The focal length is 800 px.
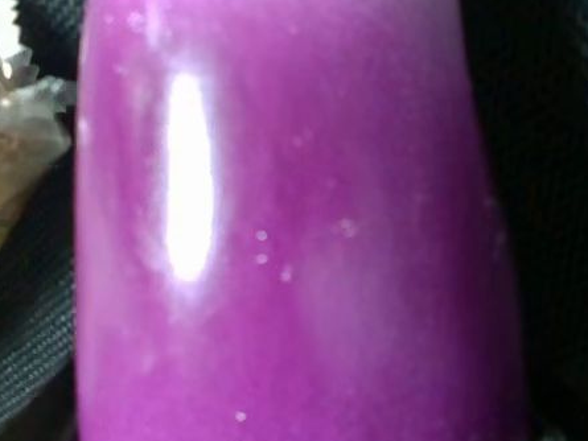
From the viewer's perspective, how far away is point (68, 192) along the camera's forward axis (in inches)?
5.68

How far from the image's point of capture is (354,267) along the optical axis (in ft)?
0.241

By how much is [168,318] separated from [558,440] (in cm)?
4.1

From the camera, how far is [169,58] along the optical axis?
0.074m

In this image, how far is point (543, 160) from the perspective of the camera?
11.0 centimetres

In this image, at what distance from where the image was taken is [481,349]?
0.079 m

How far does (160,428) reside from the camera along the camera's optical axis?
7.6 centimetres

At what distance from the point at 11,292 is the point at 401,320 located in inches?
4.22

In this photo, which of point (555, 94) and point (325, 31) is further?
point (555, 94)

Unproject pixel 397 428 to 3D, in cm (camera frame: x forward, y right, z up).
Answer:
(7.6, 0.9, -1.9)

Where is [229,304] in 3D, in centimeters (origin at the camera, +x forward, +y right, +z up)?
(7.3, -0.6, -0.8)

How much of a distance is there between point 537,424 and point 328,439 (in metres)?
0.026

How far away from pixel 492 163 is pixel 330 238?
0.047 metres

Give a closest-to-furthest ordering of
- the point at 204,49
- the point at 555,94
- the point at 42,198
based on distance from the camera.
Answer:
the point at 204,49, the point at 555,94, the point at 42,198

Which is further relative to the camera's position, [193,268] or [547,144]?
[547,144]

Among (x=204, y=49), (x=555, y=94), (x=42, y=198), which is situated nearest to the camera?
(x=204, y=49)

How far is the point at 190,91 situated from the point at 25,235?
9.0 centimetres

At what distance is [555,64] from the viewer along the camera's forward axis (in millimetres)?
105

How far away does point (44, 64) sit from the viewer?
136 mm

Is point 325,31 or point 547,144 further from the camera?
point 547,144

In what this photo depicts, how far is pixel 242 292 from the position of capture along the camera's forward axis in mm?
73

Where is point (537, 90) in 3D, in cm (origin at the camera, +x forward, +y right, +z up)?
(10.7, 3.2, 1.7)

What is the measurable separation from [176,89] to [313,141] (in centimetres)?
1.4
